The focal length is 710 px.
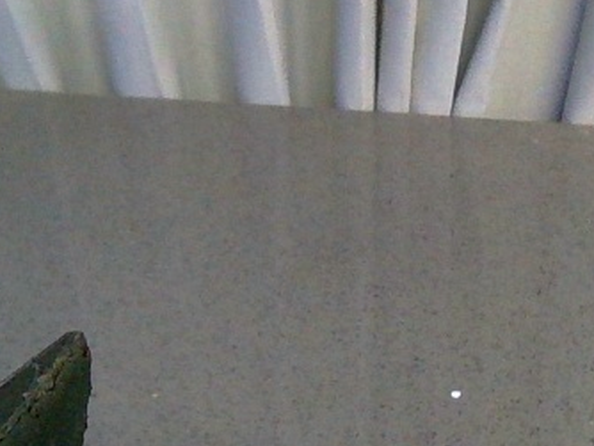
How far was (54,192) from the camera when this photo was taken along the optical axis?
1.982ft

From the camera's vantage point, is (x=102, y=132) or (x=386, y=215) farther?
(x=102, y=132)

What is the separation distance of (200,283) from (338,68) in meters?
0.289

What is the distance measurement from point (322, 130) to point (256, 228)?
171mm

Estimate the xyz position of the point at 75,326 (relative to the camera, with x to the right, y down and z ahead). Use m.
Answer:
(-0.143, 0.067, 0.467)

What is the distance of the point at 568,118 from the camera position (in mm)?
647

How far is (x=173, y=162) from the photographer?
0.641 metres

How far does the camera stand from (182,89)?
2.475ft

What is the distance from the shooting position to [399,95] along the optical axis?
67.4 centimetres

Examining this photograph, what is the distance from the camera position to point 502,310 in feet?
1.478

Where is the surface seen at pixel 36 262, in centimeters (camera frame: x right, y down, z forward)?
(-19.0, 2.8, 52.5)

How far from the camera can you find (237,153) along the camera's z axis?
648mm

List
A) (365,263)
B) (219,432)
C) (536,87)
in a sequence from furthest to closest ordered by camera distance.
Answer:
1. (536,87)
2. (365,263)
3. (219,432)

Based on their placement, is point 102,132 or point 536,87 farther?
point 102,132

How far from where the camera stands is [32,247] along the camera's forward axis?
53.9cm

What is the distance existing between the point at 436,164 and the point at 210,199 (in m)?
0.195

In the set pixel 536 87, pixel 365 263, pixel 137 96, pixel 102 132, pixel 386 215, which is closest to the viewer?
pixel 365 263

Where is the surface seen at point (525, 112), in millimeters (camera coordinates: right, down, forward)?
(219, -106, 668)

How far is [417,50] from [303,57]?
0.388 feet

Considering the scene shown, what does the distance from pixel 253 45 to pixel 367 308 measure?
13.15 inches

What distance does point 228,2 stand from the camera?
26.66 inches

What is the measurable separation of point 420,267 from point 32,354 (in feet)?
0.849

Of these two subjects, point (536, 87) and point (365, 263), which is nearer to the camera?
point (365, 263)
